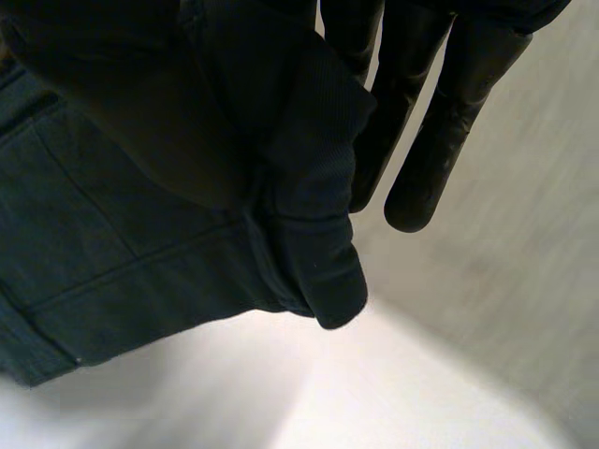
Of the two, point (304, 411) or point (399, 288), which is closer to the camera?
point (304, 411)

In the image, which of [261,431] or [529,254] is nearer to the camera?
[261,431]

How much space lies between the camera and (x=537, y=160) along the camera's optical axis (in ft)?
1.900

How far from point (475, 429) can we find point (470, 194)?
354 millimetres

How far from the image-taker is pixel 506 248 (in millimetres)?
607

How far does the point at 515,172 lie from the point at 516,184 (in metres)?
0.020

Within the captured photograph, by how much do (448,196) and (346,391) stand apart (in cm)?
37.2

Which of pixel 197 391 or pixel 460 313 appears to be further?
pixel 460 313

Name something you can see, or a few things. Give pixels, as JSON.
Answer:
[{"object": "shorts", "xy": [309, 235]}]

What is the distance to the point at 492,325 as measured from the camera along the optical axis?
62.8 centimetres

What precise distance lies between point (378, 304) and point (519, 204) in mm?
291

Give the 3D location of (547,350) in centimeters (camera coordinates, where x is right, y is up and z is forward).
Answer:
(41.9, -21.5, 60.7)

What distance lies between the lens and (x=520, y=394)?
62.7 cm

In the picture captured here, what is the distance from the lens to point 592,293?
579 mm

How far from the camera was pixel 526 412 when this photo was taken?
2.061 ft

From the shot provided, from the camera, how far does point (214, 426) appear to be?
28.3 centimetres

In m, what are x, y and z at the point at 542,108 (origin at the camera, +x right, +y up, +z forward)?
(0.383, 0.175, 0.569)

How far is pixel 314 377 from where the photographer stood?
0.407 m
